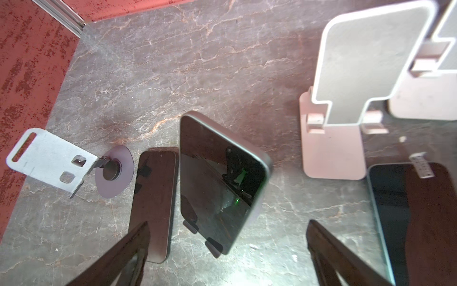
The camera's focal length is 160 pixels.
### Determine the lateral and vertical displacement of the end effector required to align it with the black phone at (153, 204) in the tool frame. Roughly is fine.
left by 108 mm, down by 105 mm

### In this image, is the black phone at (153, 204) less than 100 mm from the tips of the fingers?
no

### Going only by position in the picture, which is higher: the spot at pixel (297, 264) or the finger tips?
the finger tips

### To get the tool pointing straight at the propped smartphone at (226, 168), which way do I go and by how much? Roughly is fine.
right by 2 mm, up by 22 mm

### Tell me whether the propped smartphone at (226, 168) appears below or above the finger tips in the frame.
above

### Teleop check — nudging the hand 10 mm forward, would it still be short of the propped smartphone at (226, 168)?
yes

